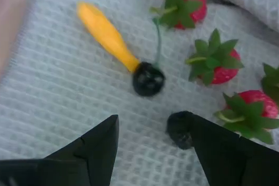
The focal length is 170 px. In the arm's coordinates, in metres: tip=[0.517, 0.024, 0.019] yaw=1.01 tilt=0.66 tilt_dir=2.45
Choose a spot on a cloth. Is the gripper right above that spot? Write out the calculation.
Cloth: pixel (54, 115)
Going straight down, the gripper lands at: (154, 125)
Gap right in the image ~ -0.073 m
Gap up in the image ~ 0.006 m
Image right, in the arm's axes = (cos(yaw), sin(yaw)) = (cos(1.01), sin(1.01)) = (0.532, 0.847)
Image up, in the arm's axes = (-sin(yaw), cos(yaw)) = (-0.847, 0.532)
Move = gap right * image right + gap up * image up = -0.073 * (0.532, 0.847) + 0.006 * (-0.847, 0.532) = (-0.044, -0.059) m
Goal = tip + move = (0.517, 0.024) + (-0.044, -0.059) = (0.473, -0.035) m
Distance to move = sqrt((-0.044)**2 + (-0.059)**2) = 0.074 m
Lined up (within 0.02 m)? 0.074 >= 0.02, so no
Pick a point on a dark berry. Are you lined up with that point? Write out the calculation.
Dark berry: pixel (179, 129)
Going straight down, the gripper lands at: (154, 125)
Gap right in the image ~ 0.013 m
Gap up in the image ~ -0.005 m
Image right, in the arm's axes = (cos(yaw), sin(yaw)) = (cos(1.01), sin(1.01)) = (0.532, 0.847)
Image up, in the arm's axes = (-sin(yaw), cos(yaw)) = (-0.847, 0.532)
Move = gap right * image right + gap up * image up = 0.013 * (0.532, 0.847) + (-0.005) * (-0.847, 0.532) = (0.011, 0.008) m
Goal = tip + move = (0.517, 0.024) + (0.011, 0.008) = (0.528, 0.032) m
Distance to move = sqrt(0.011**2 + 0.008**2) = 0.014 m
Lined up (within 0.02 m)? 0.014 < 0.02, so yes
